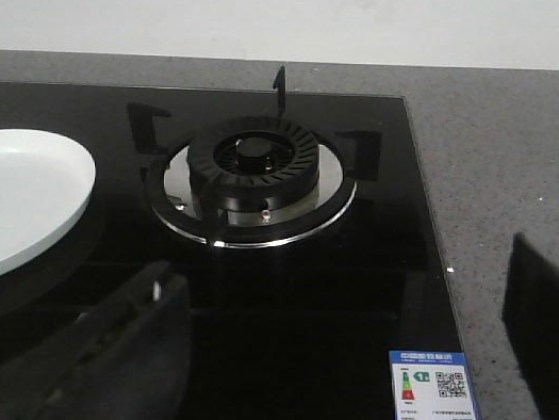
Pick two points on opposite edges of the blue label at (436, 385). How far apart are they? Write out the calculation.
Real size ≈ 4.5 cm
Endpoints: (392, 385), (471, 385)
Apparent size = 471 - 392 = 79 px
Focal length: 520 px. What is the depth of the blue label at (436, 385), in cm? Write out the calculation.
Distance from the camera = focal length * real size / apparent size = 520 * 4.5 / 79 = 29.6 cm
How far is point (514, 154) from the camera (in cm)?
52.4
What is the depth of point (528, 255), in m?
0.103
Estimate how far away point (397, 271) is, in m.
0.375
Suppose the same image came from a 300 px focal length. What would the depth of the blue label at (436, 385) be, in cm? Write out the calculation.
Distance from the camera = focal length * real size / apparent size = 300 * 4.5 / 79 = 17.1 cm
